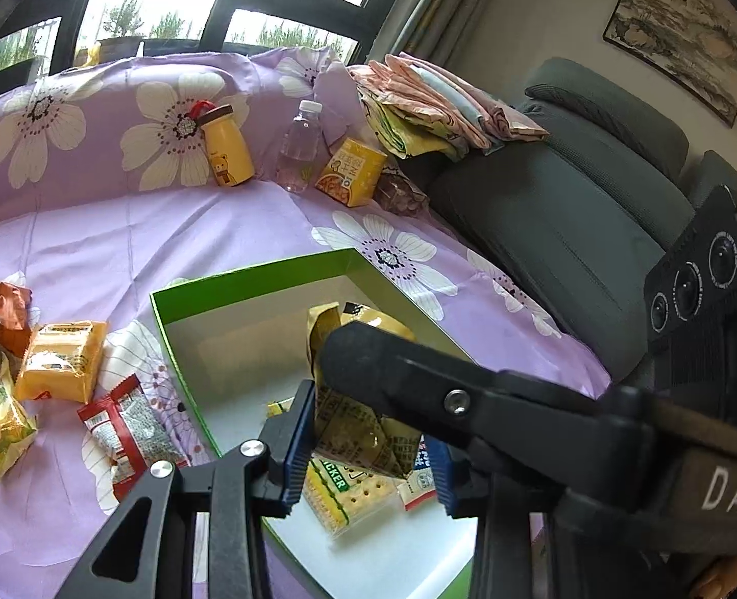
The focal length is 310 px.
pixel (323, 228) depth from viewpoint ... 45.5 cm
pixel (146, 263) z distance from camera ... 27.4 cm
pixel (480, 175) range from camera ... 68.8 cm
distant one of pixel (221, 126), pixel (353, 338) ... pixel (221, 126)
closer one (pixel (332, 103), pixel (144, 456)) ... pixel (144, 456)
